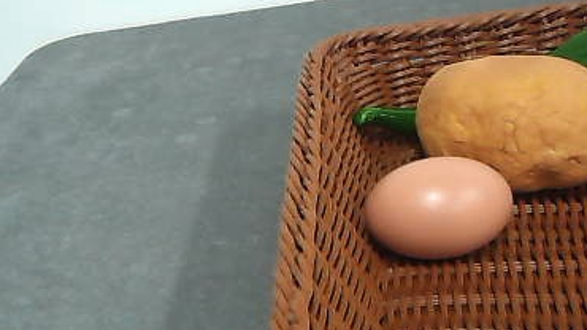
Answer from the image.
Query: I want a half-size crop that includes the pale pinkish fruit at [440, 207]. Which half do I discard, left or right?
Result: Left
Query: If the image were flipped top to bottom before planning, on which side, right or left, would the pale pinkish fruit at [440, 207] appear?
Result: Right
